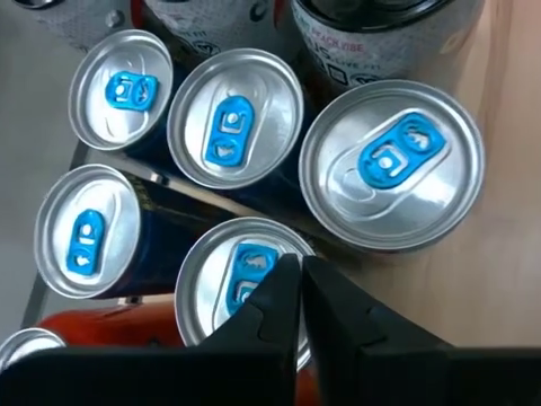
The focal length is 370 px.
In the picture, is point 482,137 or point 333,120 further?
point 482,137

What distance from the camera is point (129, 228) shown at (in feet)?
0.43

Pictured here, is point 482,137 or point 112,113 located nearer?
point 112,113

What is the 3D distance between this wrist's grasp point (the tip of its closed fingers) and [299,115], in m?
0.05

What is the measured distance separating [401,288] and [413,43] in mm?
208

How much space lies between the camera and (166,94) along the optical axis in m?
0.14

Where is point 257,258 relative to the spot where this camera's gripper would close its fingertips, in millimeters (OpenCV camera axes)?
(-13, -2, 8)

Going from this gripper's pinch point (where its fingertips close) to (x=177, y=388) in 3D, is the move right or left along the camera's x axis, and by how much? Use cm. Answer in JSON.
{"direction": "left", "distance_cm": 1.8}

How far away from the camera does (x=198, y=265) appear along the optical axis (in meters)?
0.12

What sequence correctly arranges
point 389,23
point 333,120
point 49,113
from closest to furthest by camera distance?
point 389,23
point 333,120
point 49,113

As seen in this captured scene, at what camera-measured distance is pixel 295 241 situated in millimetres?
116

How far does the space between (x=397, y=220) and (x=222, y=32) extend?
0.09 m

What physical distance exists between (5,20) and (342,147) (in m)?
2.42

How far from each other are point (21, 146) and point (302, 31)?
1.93 m

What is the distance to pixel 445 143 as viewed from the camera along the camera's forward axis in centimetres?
10.3

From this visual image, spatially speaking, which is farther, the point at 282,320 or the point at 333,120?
the point at 333,120

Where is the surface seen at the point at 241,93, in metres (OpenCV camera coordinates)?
(-0.010, -0.038, 0.127)

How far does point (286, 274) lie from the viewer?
0.09 meters

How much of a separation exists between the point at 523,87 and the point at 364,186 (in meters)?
0.23

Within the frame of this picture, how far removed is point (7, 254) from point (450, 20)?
1913 mm

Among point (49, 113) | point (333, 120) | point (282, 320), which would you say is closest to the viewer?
point (282, 320)

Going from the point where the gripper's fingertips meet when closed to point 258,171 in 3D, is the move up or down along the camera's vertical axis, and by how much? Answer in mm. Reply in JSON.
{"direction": "up", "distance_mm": 30}

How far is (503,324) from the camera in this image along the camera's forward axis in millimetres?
242

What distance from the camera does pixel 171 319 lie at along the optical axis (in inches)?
8.05

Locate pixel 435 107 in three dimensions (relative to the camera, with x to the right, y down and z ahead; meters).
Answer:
(0.047, -0.027, 0.105)

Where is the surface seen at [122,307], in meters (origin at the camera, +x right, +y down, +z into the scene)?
(-0.080, 0.056, 0.195)

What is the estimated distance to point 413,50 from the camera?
0.322 ft
